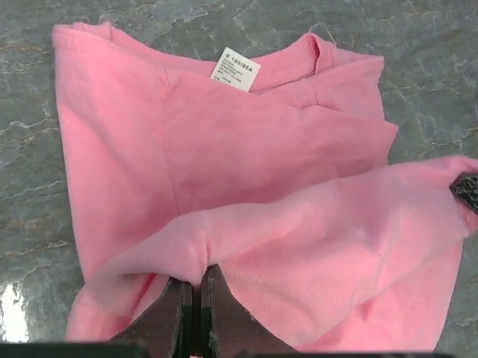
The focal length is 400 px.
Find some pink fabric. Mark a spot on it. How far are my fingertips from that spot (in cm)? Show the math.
Where the fingertips would meet: at (198, 273), depth: about 14.9 cm
Pink fabric: at (265, 182), depth: about 29.2 cm
Ahead = object depth - fingertip depth = 29.2 - 14.9 = 14.3 cm
Right of the fingertips: about 4.8 cm
Down from the fingertips: about -4.9 cm
Distance = sqrt(ahead^2 + right^2 + down^2) = sqrt(14.3^2 + 4.8^2 + (-4.9)^2) = 15.9 cm
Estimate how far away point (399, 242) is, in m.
0.192
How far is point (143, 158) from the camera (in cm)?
26.7
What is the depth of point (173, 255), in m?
0.131
